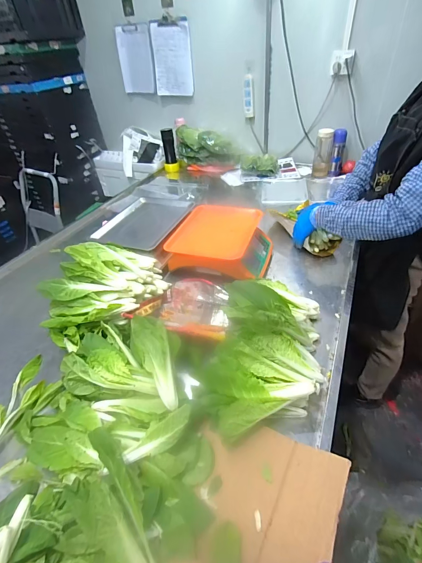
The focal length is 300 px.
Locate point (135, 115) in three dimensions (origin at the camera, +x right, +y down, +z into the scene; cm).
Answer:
(-43.2, -95.5, 170.3)

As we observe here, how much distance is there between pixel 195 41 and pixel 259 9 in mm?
325

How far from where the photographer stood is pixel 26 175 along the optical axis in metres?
1.93

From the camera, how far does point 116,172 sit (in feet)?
5.67

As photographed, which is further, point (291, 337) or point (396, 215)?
point (396, 215)

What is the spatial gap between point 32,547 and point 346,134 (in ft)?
5.24

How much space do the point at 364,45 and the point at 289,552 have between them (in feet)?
5.15

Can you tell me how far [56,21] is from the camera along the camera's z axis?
146.3cm

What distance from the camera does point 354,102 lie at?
125.8cm

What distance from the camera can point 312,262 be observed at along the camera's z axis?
94.7 cm

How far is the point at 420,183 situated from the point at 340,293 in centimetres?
31.4

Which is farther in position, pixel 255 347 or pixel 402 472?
pixel 402 472

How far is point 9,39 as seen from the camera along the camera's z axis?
1405 mm

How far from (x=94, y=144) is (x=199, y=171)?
789 millimetres

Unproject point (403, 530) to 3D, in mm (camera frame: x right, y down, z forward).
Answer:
(479, 618, 737)

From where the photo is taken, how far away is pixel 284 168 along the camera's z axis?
148.5 cm

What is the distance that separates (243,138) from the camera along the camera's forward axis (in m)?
1.59

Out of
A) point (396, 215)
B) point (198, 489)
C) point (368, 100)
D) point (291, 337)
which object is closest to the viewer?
point (198, 489)

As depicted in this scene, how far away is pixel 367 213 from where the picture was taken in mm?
753

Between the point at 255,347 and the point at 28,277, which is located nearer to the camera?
the point at 255,347

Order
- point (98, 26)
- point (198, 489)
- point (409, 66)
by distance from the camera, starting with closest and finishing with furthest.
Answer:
point (198, 489) < point (409, 66) < point (98, 26)

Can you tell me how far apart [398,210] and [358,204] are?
0.309ft

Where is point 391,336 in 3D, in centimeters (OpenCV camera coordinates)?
(61.8, 18.7, 101.5)
